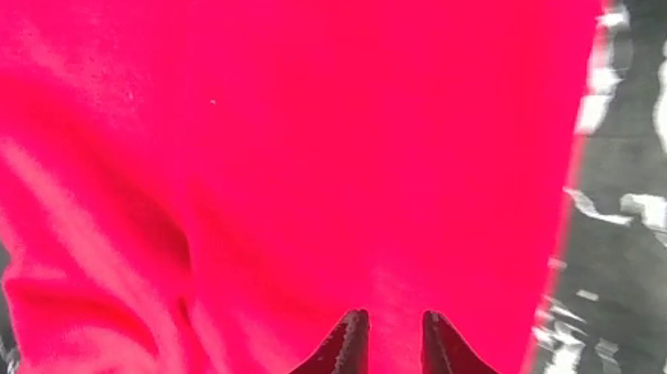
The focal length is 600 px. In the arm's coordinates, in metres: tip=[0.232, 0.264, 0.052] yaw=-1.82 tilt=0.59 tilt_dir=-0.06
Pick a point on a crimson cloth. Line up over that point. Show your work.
Crimson cloth: at (266, 108)
Where the gripper would land: (409, 273)
Error right in the picture ≈ -0.041 m
Error up in the picture ≈ 0.052 m
Picture right, in the arm's axes = (cos(yaw), sin(yaw)) = (cos(-1.82), sin(-1.82)) = (-0.247, -0.969)
Picture up, in the arm's axes = (-sin(yaw), cos(yaw)) = (0.969, -0.247)
Move = error right × picture right + error up × picture up = -0.041 × (-0.247, -0.969) + 0.052 × (0.969, -0.247) = (0.061, 0.027) m
New position = tip + move = (0.232, 0.264) + (0.061, 0.027) = (0.293, 0.291) m
Distance to move = √(0.061² + 0.027²) = 0.067 m
Lined up before the move (within 0.02 m)? 0.067 ≥ 0.02, so no
